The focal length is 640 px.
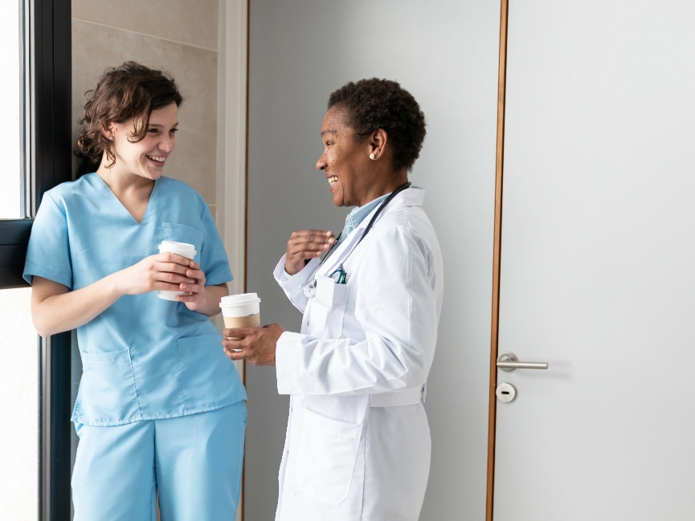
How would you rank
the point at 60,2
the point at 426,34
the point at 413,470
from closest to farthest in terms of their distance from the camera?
the point at 413,470 → the point at 60,2 → the point at 426,34

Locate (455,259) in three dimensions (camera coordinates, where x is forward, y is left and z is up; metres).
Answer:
(1.90, -0.32, 0.00)

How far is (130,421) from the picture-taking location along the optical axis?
1.42 m

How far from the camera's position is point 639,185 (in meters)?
1.73

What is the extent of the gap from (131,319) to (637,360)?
1.31 metres

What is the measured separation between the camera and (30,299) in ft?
4.95

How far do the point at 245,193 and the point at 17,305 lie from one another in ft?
2.79

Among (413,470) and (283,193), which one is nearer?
(413,470)

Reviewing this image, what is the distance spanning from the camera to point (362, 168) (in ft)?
4.32

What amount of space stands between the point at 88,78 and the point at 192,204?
43cm

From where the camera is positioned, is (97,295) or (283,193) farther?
(283,193)

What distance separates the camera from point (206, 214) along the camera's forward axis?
1.66 m

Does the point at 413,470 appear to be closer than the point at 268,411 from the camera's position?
Yes

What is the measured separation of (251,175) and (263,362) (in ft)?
3.53

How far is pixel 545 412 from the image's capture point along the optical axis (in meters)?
1.84

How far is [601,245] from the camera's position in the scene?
1774 millimetres

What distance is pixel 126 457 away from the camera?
4.60 feet

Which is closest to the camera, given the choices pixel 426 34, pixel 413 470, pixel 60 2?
pixel 413 470

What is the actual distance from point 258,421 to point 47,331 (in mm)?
956

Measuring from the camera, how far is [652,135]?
1.72 meters

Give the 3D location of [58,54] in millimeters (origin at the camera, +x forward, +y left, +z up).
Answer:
(1544, 701, 501)

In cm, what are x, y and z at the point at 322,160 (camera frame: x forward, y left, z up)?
(136, 5, 21)

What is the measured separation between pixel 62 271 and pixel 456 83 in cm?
119
